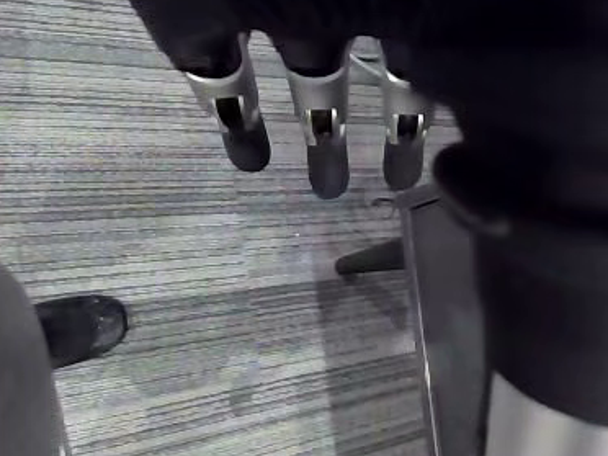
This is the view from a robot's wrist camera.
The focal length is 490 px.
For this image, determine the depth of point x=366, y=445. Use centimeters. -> Approximately 60.9 centimeters.
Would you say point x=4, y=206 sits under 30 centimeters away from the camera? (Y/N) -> N
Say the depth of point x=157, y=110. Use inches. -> Somewhere near 22.8 inches.
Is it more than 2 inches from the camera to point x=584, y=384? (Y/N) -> Y
